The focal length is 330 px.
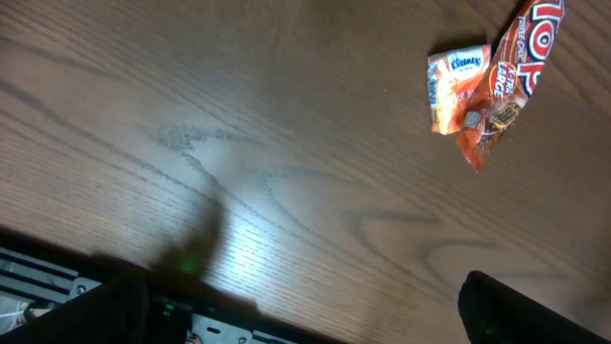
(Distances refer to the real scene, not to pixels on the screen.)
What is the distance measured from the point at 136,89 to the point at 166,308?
0.234 m

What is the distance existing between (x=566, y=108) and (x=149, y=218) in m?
0.460

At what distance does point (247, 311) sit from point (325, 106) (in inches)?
10.38

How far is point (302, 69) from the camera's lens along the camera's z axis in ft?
1.026

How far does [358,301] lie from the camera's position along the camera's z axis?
1.336 feet

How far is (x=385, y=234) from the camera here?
37.9 cm

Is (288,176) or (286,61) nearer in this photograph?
(286,61)

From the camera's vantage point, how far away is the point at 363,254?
385 mm

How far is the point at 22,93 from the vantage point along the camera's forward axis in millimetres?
300

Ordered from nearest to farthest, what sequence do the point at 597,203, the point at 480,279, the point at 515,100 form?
the point at 480,279 → the point at 515,100 → the point at 597,203

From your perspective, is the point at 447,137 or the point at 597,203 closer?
the point at 447,137

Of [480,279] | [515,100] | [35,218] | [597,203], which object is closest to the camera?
[480,279]

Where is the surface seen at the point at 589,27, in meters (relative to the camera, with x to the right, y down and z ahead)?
(0.278, -0.141, 0.320)

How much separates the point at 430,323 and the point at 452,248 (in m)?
0.113

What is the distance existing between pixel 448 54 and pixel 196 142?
0.253 metres

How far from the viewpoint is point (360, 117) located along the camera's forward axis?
1.089 ft

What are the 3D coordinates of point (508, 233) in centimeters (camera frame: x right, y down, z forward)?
(24.4, 7.4, 39.1)

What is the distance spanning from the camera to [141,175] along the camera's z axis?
1.096 ft

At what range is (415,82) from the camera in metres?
0.325

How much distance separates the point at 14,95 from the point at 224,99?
0.634ft

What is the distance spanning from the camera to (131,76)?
0.303m

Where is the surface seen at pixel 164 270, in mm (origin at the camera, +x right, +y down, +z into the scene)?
(-162, 114, 373)

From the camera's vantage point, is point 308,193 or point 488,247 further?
point 488,247
